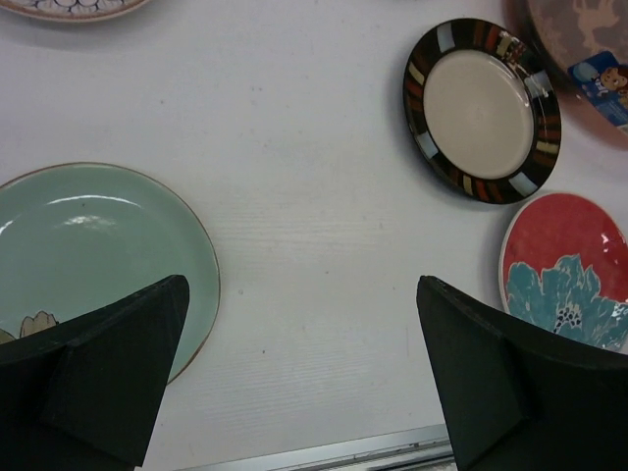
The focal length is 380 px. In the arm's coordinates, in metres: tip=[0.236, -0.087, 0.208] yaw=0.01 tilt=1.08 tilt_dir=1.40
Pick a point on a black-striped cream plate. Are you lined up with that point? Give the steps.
Black-striped cream plate: at (472, 125)
Where the gripper would land, going straight down: (238, 294)
Gap right in the image: about 0.263 m
Gap up in the image: about 0.197 m
Image right, in the arm's axes = (cos(yaw), sin(yaw)) = (cos(0.01), sin(0.01)) = (1.000, 0.010)
Image up, in the arm's axes = (-sin(yaw), cos(yaw)) = (-0.010, 1.000)
Move = gap right * image right + gap up * image up = 0.263 * (1.000, 0.010) + 0.197 * (-0.010, 1.000) = (0.261, 0.200) m
Goal = tip + move = (0.236, -0.087) + (0.261, 0.200) = (0.497, 0.113) m
Length of the move = sqrt(0.261^2 + 0.200^2) = 0.329 m
Lined up (within 0.02 m)? 0.329 >= 0.02, so no
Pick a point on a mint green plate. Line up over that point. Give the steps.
Mint green plate: at (92, 233)
Where the gripper would land, going straight down: (238, 294)
Gap right in the image: about -0.120 m
Gap up in the image: about 0.048 m
Image right, in the arm's axes = (cos(yaw), sin(yaw)) = (cos(0.01), sin(0.01)) = (1.000, 0.010)
Image up, in the arm's axes = (-sin(yaw), cos(yaw)) = (-0.010, 1.000)
Move = gap right * image right + gap up * image up = -0.120 * (1.000, 0.010) + 0.048 * (-0.010, 1.000) = (-0.120, 0.047) m
Goal = tip + move = (0.236, -0.087) + (-0.120, 0.047) = (0.116, -0.040) m
Length of the move = sqrt((-0.120)^2 + 0.047^2) = 0.129 m
Already lined up (within 0.02 m)? 0.129 >= 0.02, so no
